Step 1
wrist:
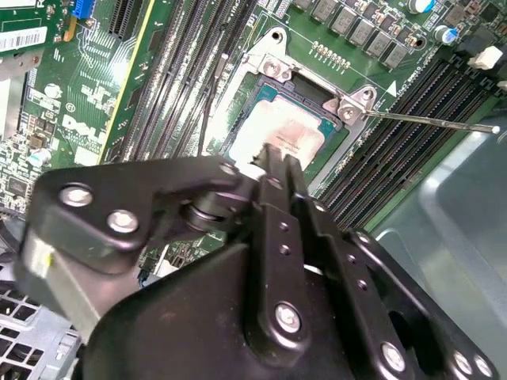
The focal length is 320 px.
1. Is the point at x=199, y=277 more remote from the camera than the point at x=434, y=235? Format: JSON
{"estimate": false}
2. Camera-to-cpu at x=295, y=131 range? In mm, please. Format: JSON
{"estimate_mm": 171}
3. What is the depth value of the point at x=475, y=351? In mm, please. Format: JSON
{"estimate_mm": 89}
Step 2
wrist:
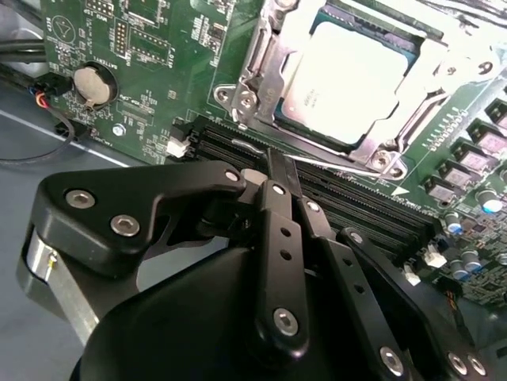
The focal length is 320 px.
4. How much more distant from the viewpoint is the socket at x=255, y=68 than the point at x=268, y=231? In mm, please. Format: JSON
{"estimate_mm": 46}
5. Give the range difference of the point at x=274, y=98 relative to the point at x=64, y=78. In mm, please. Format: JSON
{"estimate_mm": -27}
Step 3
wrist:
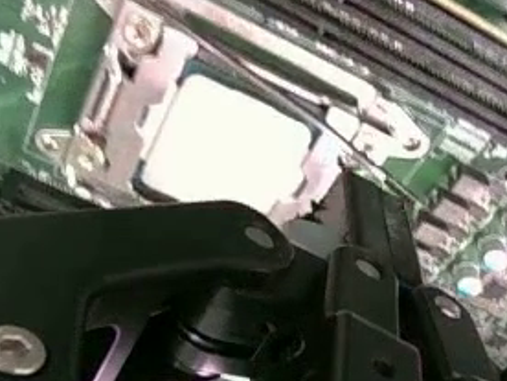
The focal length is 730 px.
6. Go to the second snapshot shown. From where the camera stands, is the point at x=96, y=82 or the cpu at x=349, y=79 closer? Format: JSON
{"estimate": "cpu at x=349, y=79"}
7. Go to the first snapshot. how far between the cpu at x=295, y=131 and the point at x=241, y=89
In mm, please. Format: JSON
{"estimate_mm": 37}
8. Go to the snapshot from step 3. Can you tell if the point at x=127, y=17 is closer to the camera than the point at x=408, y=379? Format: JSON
{"estimate": false}
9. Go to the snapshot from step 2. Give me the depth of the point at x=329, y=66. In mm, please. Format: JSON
{"estimate_mm": 127}
